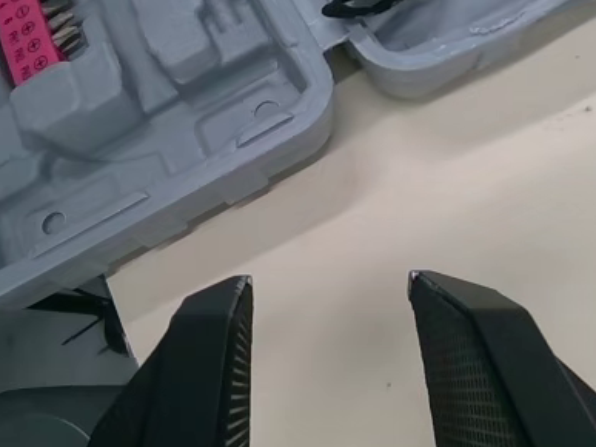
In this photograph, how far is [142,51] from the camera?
0.183m

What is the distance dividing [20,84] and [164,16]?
0.157 ft

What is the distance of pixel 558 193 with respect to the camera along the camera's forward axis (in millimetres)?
151

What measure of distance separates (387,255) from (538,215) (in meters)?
0.038

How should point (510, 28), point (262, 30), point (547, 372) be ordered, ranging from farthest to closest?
point (262, 30), point (510, 28), point (547, 372)

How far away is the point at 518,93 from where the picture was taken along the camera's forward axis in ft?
0.534

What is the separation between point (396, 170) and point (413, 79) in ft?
0.078

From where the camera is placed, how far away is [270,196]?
168mm

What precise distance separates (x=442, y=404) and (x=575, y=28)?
0.410 ft

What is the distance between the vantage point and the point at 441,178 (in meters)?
0.159

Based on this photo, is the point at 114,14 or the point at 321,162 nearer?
the point at 321,162

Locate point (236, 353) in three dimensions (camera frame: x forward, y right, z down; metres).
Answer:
(0.075, -0.008, 0.016)

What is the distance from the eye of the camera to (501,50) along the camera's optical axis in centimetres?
15.5

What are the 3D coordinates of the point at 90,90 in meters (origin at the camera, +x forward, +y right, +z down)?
(0.173, -0.060, -0.038)

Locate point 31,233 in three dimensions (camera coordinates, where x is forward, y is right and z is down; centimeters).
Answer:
(16.9, -7.6, 0.3)

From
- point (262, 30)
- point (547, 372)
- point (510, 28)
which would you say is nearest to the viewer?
point (547, 372)

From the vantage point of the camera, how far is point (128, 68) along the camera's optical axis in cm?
18.0

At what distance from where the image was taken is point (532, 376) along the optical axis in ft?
0.217

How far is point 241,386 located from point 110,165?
0.374ft

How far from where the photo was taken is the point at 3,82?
0.602 ft

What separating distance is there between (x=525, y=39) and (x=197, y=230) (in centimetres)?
10.1

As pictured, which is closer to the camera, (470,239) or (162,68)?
(470,239)

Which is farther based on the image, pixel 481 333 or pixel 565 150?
pixel 565 150
